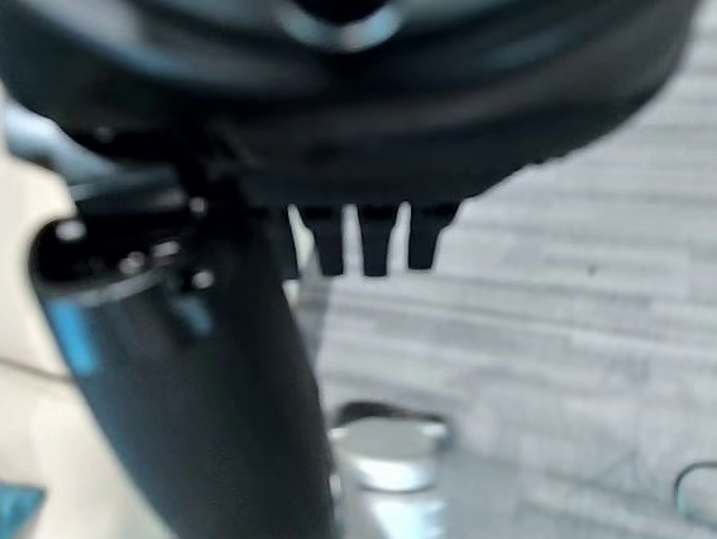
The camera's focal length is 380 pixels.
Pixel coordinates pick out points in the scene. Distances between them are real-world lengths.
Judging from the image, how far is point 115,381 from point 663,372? 690 mm
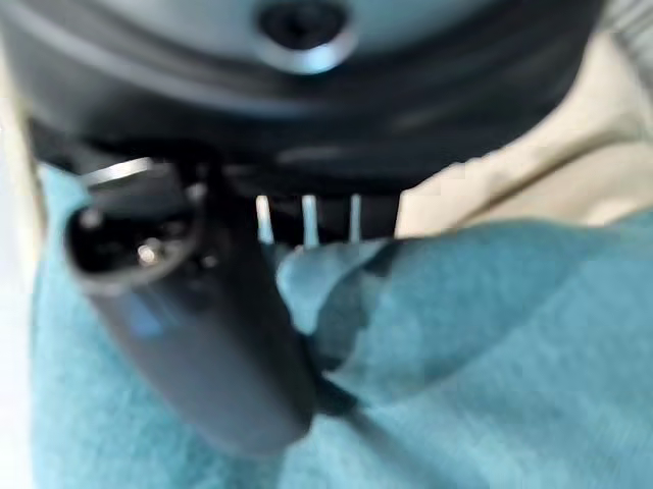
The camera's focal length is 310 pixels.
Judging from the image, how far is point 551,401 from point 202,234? 86 mm
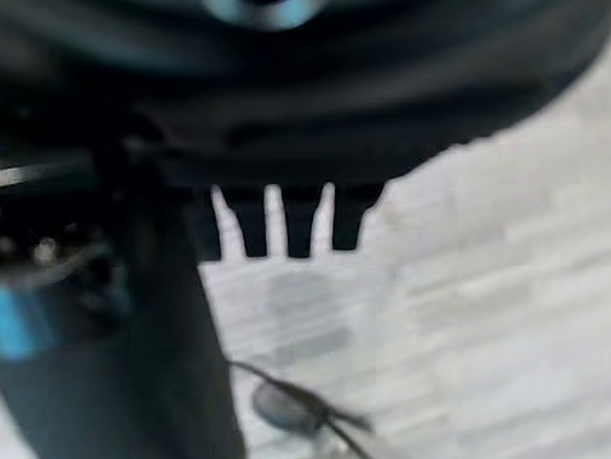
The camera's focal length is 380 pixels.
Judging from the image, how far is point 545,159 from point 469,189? 142 mm
